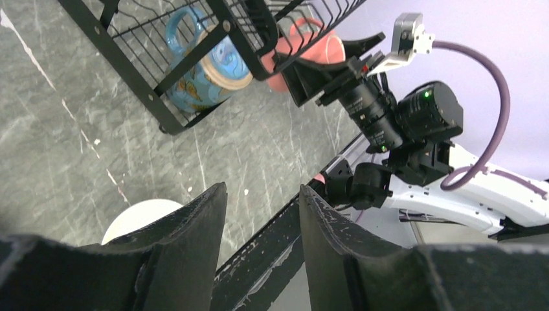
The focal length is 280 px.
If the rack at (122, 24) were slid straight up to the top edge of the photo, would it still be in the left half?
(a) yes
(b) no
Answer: (a) yes
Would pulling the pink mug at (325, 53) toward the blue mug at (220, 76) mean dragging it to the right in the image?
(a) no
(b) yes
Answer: (a) no
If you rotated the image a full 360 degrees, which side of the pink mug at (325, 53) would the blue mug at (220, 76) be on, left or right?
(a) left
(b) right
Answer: (a) left
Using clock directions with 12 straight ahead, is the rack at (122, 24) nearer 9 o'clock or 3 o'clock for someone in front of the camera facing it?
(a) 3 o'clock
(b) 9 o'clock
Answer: (a) 3 o'clock
